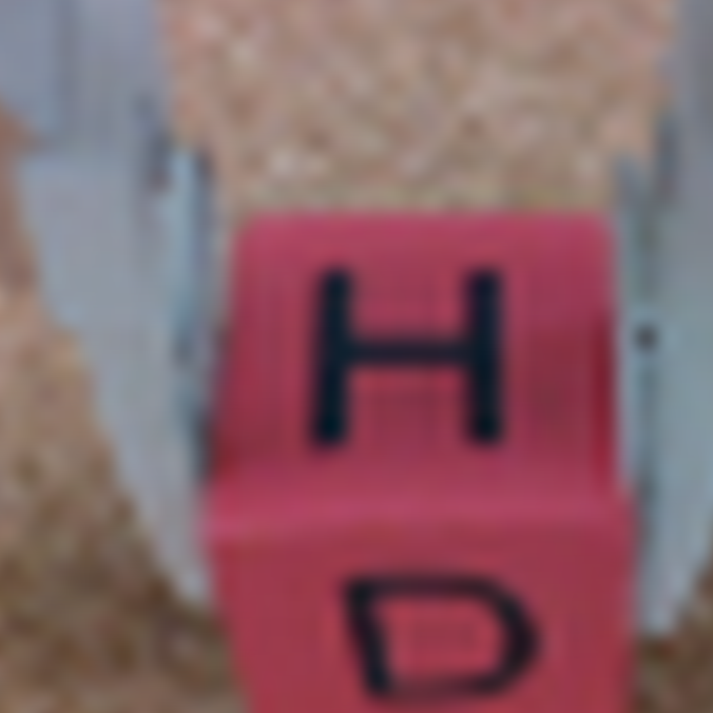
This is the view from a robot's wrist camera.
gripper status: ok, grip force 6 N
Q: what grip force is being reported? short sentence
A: The reported grip force is 6 N.
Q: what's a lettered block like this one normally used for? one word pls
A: Play
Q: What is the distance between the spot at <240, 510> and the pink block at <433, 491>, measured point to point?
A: 1.6 cm
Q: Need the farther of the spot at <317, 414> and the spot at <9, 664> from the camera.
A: the spot at <9, 664>
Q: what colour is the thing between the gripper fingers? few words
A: Pinkish red
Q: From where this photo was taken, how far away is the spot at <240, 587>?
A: 17.6 cm
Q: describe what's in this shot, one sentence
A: A pinkish-red block with a dark H on its top face and what looks like a D on its front sits between two grey gripper fingers, over a speckled tan-brown surface.
